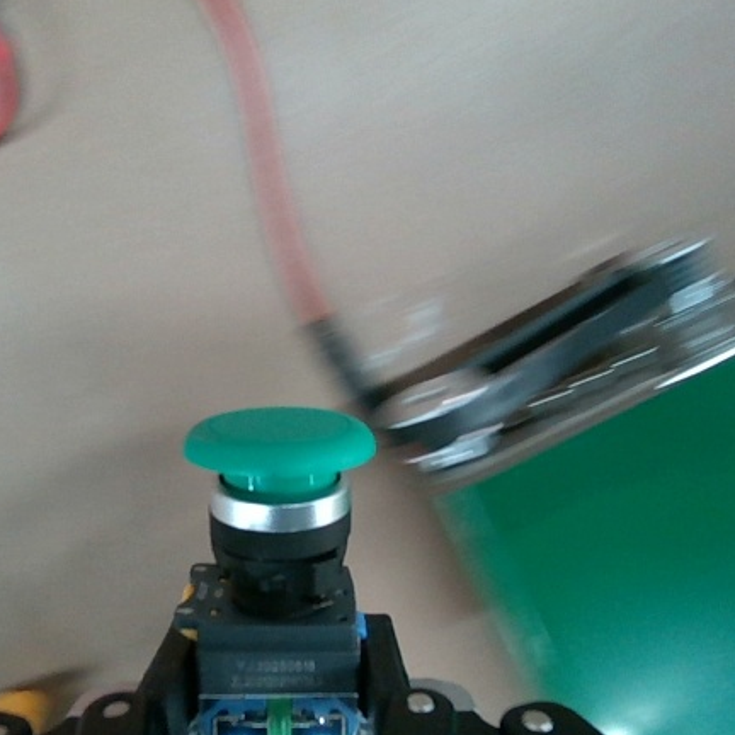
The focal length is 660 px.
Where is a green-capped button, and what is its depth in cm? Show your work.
Position in the image: (279, 453)
Edge pixels: (184, 454), (373, 454)
Span in the image = 373 - 184 = 189 px
Physical span ≈ 3.8 cm
Distance = focal length × physical span / span in the image = 660 × 3.8 / 189 = 13.3 cm
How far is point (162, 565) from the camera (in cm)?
27.0
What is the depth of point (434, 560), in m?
0.286
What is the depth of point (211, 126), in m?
0.226
